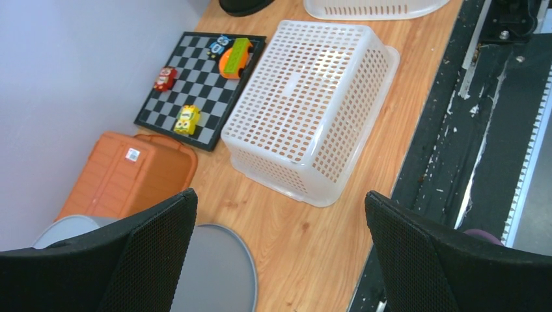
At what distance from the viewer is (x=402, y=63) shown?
0.533 m

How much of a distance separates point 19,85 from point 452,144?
84.0cm

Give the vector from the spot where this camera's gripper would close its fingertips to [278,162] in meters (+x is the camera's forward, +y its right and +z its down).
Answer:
(0.311, -0.004, -0.013)

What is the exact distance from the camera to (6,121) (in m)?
0.577

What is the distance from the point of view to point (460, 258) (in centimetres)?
6.9

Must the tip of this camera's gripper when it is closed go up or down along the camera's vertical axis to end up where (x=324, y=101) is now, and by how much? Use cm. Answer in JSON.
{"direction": "up", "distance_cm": 11.2}

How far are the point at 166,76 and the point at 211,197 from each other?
38.9 cm

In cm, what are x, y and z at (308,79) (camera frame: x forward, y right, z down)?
(48.7, 4.8, -13.7)

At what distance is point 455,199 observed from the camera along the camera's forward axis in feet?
1.373

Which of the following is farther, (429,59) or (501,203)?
(429,59)

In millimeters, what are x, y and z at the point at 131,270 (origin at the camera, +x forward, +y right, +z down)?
(85, -45, 34)

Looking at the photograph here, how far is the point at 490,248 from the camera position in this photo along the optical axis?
7.5 centimetres

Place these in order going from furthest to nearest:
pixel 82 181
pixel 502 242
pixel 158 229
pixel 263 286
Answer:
pixel 82 181
pixel 263 286
pixel 502 242
pixel 158 229

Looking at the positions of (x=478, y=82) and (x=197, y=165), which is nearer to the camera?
(x=478, y=82)

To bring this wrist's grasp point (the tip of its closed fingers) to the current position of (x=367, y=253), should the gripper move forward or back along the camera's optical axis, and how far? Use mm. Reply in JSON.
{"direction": "forward", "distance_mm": 296}

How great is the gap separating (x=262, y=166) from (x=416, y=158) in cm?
26.7

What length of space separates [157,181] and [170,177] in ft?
0.100

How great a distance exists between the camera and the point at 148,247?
95 mm

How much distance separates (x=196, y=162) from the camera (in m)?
0.667

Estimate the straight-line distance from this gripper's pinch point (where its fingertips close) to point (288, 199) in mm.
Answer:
392

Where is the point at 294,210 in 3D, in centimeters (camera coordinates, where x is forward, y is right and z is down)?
(52.3, 2.5, 9.6)

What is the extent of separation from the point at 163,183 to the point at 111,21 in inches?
16.91

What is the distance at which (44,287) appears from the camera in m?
0.055

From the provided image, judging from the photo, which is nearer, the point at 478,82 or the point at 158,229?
the point at 158,229

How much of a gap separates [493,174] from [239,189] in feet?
1.450

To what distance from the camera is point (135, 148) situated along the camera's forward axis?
0.617 meters

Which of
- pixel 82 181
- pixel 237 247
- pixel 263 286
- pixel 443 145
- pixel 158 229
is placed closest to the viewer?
pixel 158 229
